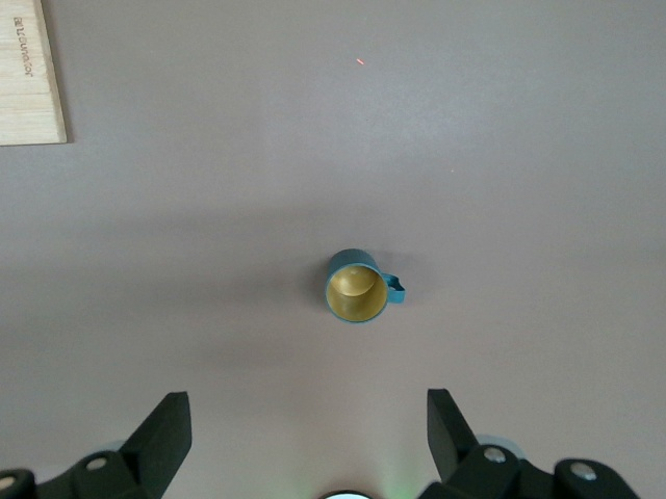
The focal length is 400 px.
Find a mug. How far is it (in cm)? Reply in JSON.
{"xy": [359, 291], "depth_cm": 59.6}
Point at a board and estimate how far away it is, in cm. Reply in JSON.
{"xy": [31, 111], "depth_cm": 53.3}
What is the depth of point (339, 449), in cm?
67.6
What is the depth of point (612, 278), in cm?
59.9
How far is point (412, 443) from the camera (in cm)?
67.2
